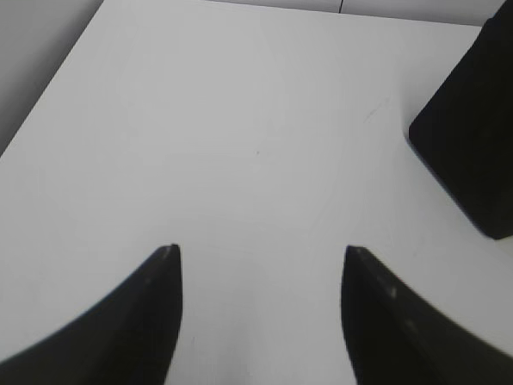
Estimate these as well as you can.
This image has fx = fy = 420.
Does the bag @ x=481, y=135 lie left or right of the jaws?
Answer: right
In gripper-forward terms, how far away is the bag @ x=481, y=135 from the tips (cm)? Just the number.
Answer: 27.9
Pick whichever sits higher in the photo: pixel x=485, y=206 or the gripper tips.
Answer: pixel x=485, y=206
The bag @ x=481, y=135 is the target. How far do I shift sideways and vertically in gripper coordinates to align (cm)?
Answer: right by 20.7, down by 4.5
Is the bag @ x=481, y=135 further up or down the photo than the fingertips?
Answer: up
